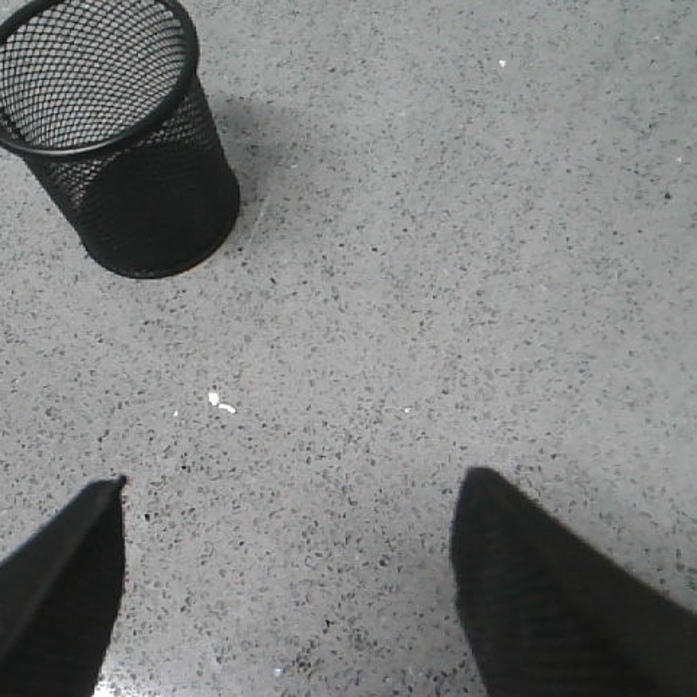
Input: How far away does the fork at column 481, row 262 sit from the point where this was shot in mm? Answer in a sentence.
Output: There isn't a fork in this view.
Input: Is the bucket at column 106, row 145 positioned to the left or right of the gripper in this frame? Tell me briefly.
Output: left
